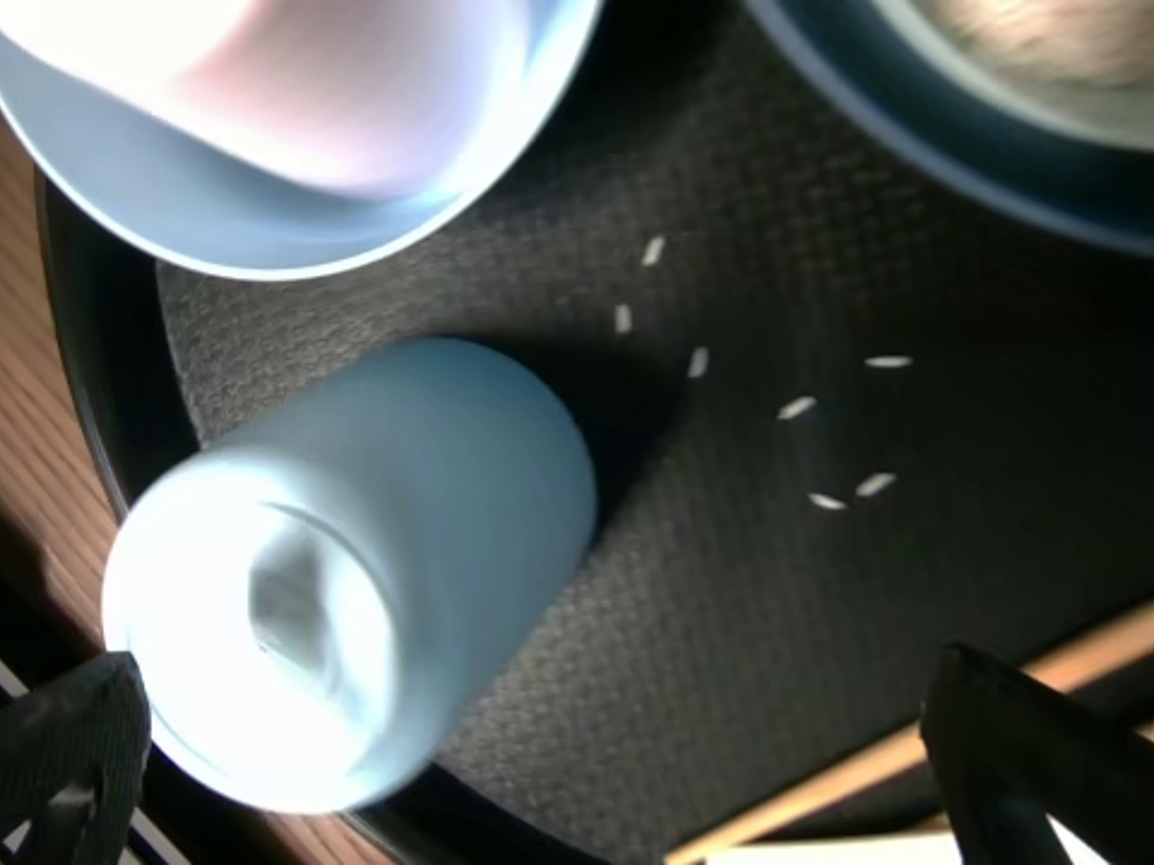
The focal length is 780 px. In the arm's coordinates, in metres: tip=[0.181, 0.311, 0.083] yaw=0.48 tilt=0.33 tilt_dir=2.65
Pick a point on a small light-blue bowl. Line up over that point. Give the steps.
Small light-blue bowl: pixel (219, 205)
Where the gripper would land: (604, 521)
Gap right in the picture ≈ -0.073 m
Gap up in the picture ≈ 0.070 m
Picture right, in the arm's axes = (cos(yaw), sin(yaw)) = (cos(0.48), sin(0.48)) = (0.887, 0.462)
Picture up, in the arm's axes = (-sin(yaw), cos(yaw)) = (-0.462, 0.887)
Move = gap right * picture right + gap up * picture up = -0.073 * (0.887, 0.462) + 0.070 * (-0.462, 0.887) = (-0.097, 0.028) m
New position = tip + move = (0.181, 0.311) + (-0.097, 0.028) = (0.084, 0.339) m
Length of the move = sqrt((-0.097)^2 + 0.028^2) = 0.101 m
Lined up before the move (within 0.02 m)? 0.101 >= 0.02, so no
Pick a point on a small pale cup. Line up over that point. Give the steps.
Small pale cup: pixel (344, 599)
Where the gripper would land: (604, 521)
Gap right in the picture ≈ -0.027 m
Gap up in the picture ≈ 0.009 m (measured parallel to the ground, though from here the point appears below the landing spot)
Picture right, in the arm's axes = (cos(yaw), sin(yaw)) = (cos(0.48), sin(0.48)) = (0.887, 0.462)
Picture up, in the arm's axes = (-sin(yaw), cos(yaw)) = (-0.462, 0.887)
Move = gap right * picture right + gap up * picture up = -0.027 * (0.887, 0.462) + 0.009 * (-0.462, 0.887) = (-0.028, -0.004) m
New position = tip + move = (0.181, 0.311) + (-0.028, -0.004) = (0.153, 0.307) m
Length of the move = sqrt((-0.028)^2 + (-0.004)^2) = 0.028 m
Lined up before the move (within 0.02 m)? 0.028 >= 0.02, so no
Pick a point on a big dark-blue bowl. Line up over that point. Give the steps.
Big dark-blue bowl: pixel (1114, 121)
Where the gripper would land: (604, 521)
Gap right in the picture ≈ 0.093 m
Gap up in the picture ≈ 0.083 m
Picture right, in the arm's axes = (cos(yaw), sin(yaw)) = (cos(0.48), sin(0.48)) = (0.887, 0.462)
Picture up, in the arm's axes = (-sin(yaw), cos(yaw)) = (-0.462, 0.887)
Move = gap right * picture right + gap up * picture up = 0.093 * (0.887, 0.462) + 0.083 * (-0.462, 0.887) = (0.044, 0.117) m
New position = tip + move = (0.181, 0.311) + (0.044, 0.117) = (0.225, 0.428) m
Length of the move = sqrt(0.044^2 + 0.117^2) = 0.125 m
Lined up before the move (within 0.02 m)? 0.125 >= 0.02, so no
